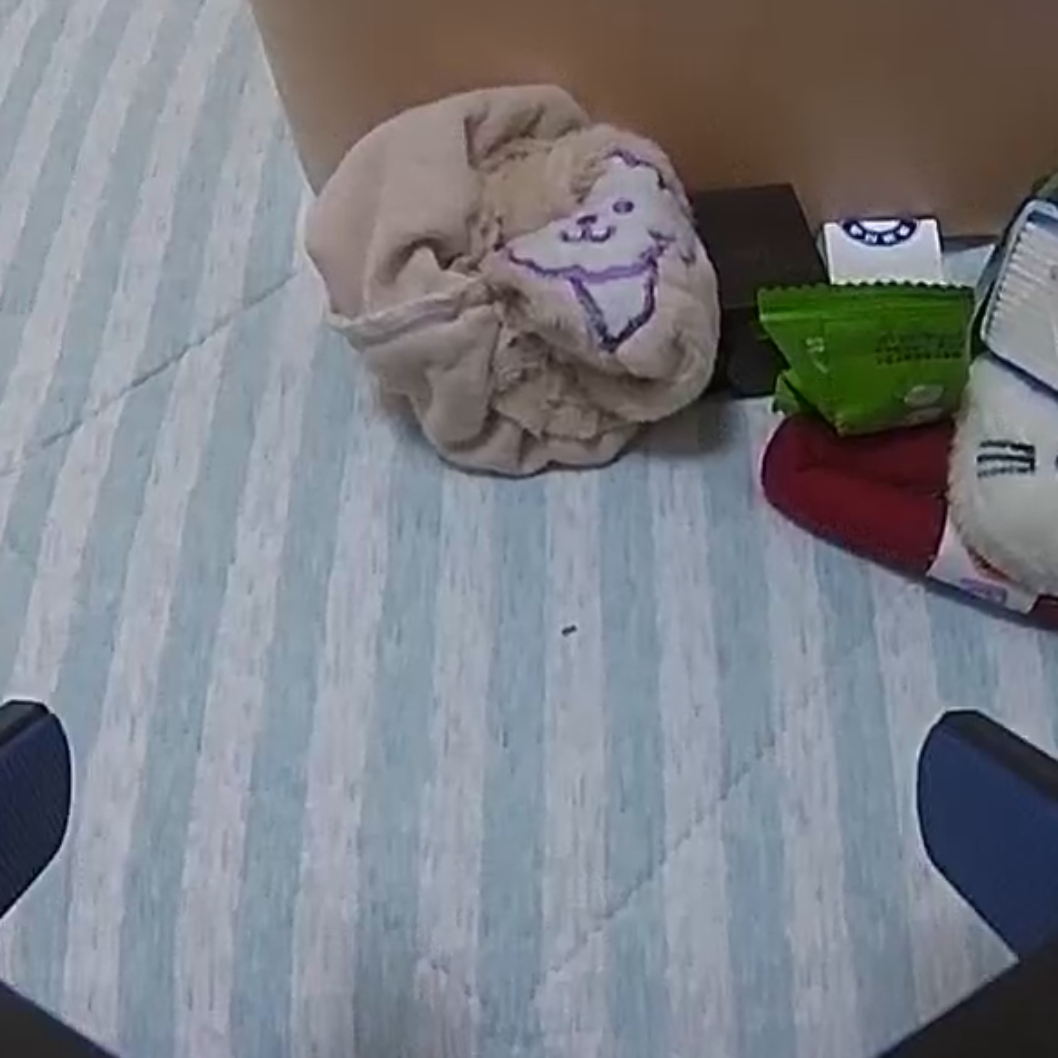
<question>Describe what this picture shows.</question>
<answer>A bundled beige cloth with a white animal face on it sits on a striped surface near a green packet and other small items, with two dark blue gripper fingers at the edges.</answer>
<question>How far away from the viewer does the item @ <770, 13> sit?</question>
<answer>30.0 centimetres</answer>
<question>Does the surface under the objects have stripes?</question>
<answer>Yes, it is striped.</answer>
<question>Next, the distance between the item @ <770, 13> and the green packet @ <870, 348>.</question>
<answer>8.3 centimetres</answer>
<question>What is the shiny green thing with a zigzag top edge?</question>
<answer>A green packet</answer>
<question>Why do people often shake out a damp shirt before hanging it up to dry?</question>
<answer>Shaking it out helps remove wrinkles so it dries smoother.</answer>
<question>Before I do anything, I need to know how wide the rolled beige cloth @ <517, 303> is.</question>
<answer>8.2 centimetres</answer>
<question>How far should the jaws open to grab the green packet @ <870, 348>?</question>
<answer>4.2 centimetres</answer>
